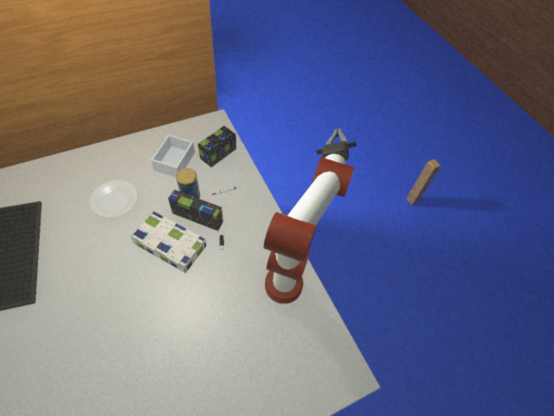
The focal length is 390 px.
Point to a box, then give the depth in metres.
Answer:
(169,242), 1.210 metres

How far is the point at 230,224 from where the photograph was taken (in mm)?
1313

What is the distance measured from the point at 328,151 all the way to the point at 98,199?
2.570 feet

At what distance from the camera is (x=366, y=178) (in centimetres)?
256.1

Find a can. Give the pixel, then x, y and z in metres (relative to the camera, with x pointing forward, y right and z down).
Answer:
(188, 182), at (1.250, -0.281, -0.082)

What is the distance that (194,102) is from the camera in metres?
1.670

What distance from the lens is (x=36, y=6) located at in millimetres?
1146

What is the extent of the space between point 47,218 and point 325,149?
36.42 inches

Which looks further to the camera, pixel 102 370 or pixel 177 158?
pixel 177 158

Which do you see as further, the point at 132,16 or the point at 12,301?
the point at 132,16

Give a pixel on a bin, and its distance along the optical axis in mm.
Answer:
[172, 155], 1461 mm

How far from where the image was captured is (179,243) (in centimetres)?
120.8

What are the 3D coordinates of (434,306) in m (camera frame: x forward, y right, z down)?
(2.094, 0.843, 0.525)

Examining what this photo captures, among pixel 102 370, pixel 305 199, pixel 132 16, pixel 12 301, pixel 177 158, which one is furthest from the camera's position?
pixel 177 158

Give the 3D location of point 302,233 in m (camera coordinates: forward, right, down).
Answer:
(0.837, 0.055, 0.054)

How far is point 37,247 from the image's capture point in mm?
1213

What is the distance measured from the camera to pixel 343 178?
1030mm

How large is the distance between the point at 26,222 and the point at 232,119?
1743 millimetres

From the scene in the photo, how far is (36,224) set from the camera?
125.5cm

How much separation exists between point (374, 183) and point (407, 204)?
0.802 feet
